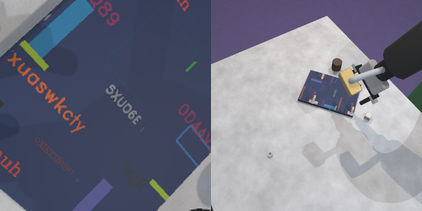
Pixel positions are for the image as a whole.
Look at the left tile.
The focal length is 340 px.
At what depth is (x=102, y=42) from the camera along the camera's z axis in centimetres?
17.2

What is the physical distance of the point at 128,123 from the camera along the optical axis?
7.22 inches

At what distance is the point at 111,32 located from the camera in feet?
0.565

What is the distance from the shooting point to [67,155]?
175 millimetres

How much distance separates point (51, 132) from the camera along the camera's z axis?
0.170 meters

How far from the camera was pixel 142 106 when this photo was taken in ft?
0.606

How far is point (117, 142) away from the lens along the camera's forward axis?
18.3 cm

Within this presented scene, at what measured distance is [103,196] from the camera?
0.608 ft

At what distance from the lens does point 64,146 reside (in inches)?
6.82
